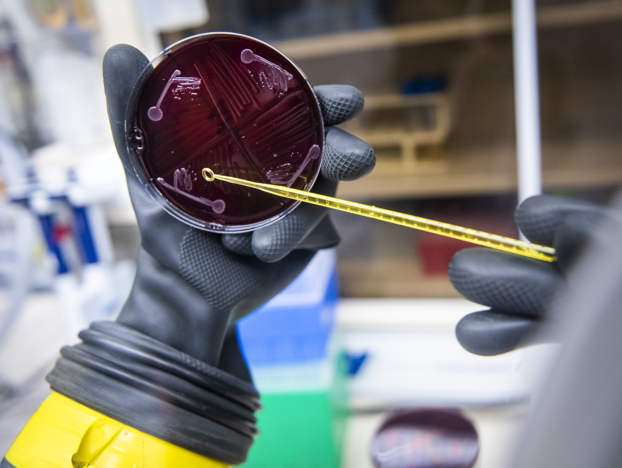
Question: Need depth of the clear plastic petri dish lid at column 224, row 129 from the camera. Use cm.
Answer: 25.6 cm

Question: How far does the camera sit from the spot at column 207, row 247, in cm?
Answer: 28.2 cm

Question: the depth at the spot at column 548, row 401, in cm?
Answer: 14.3 cm

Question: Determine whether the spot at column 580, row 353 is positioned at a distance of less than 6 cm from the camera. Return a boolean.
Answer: false

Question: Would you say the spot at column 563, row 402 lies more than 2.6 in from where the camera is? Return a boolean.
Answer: true

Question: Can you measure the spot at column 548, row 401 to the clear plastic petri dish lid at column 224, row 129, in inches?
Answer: 6.9 in

